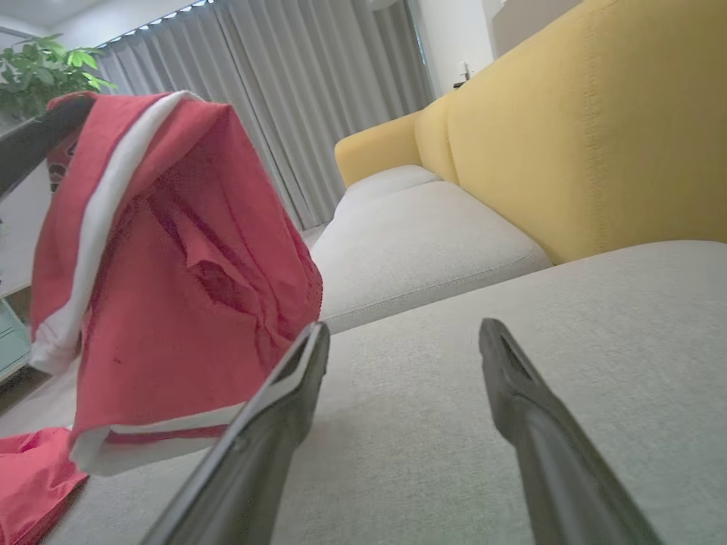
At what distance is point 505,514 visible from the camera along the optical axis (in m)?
0.182

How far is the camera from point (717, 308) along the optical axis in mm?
268

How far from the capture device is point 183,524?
5.5cm

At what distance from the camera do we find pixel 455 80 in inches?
96.03

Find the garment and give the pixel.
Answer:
(173,266)

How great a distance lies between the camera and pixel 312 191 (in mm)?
3757

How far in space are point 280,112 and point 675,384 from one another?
3788 mm

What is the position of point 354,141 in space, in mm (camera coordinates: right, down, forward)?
(-56, -960, 2845)

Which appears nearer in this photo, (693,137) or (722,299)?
(722,299)

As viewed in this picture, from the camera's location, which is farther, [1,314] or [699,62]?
[1,314]

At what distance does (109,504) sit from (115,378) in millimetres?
198

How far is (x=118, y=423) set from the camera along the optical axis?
186mm

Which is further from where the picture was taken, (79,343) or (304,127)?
(304,127)

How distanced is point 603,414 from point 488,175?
929 mm

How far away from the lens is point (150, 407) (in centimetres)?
19.5

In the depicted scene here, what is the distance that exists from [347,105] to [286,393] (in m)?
3.762

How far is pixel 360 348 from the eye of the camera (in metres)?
0.404

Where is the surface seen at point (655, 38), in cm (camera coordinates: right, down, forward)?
(37.9, -30.8, 46.1)
